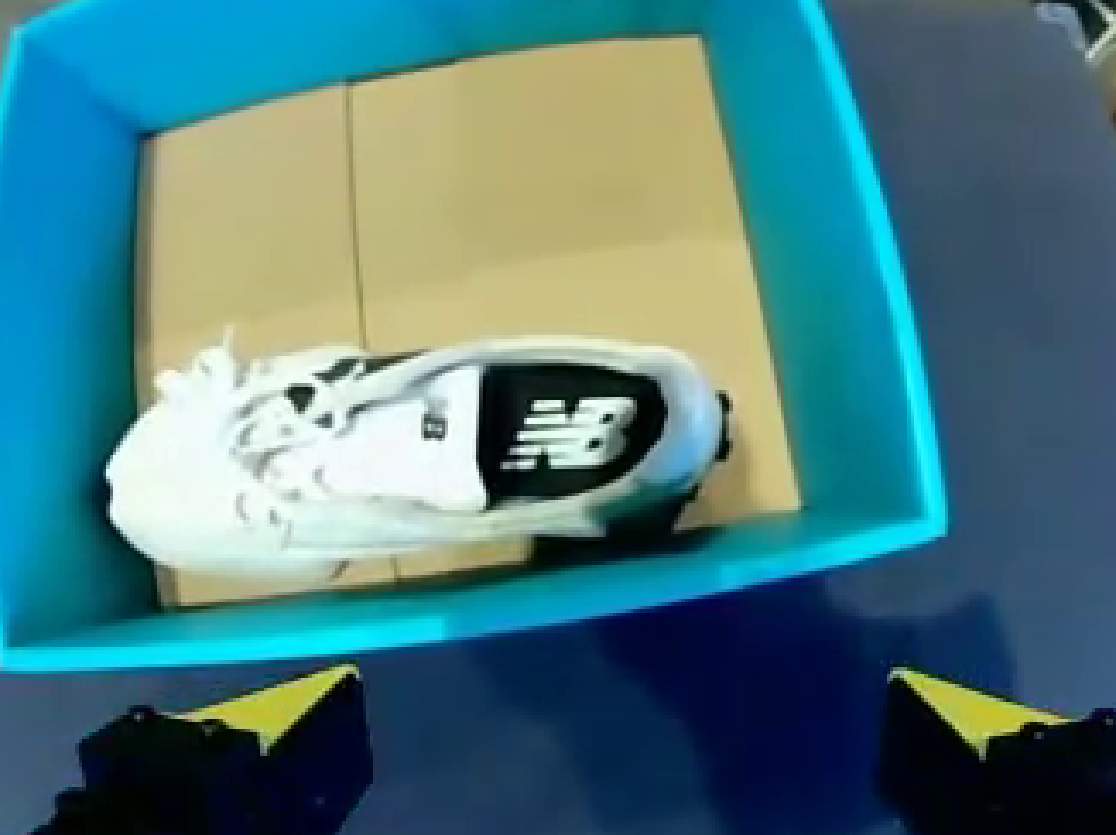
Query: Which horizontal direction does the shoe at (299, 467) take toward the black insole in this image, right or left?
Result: right
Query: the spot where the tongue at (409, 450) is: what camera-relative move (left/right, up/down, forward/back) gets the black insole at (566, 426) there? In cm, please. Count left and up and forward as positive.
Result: [5.2, -0.8, -6.5]
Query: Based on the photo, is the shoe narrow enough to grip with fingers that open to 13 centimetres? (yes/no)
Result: Yes.
